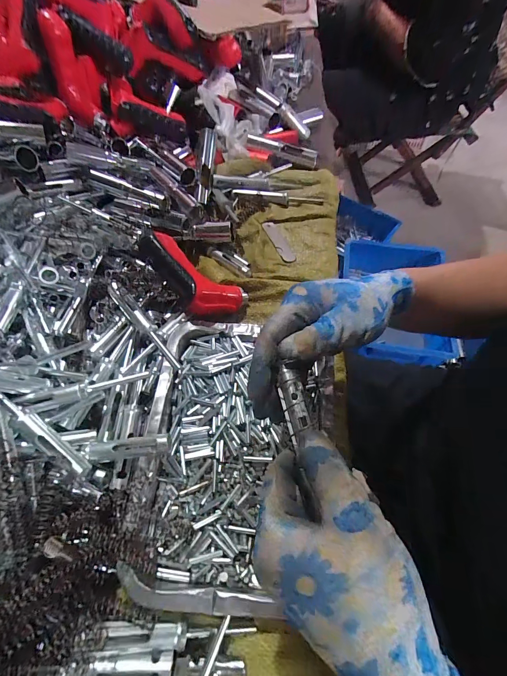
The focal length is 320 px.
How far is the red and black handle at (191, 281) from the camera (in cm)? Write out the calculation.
Edge pixels: (139, 240), (236, 313)
Real size ≈ 14.0 cm
Apparent size = √((236 − 139)² + (313 − 240)²) = 121 px
Distance from the camera = focal length × real size / apparent size = 320 × 14.0 / 121 = 37.0 cm
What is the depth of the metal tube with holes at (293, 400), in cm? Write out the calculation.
Edge pixels: (279, 367), (298, 441)
Real size ≈ 5.3 cm
Apparent size = √((298 − 279)² + (441 − 367)²) = 76 px
Distance from the camera = focal length × real size / apparent size = 320 × 5.3 / 76 = 22.3 cm
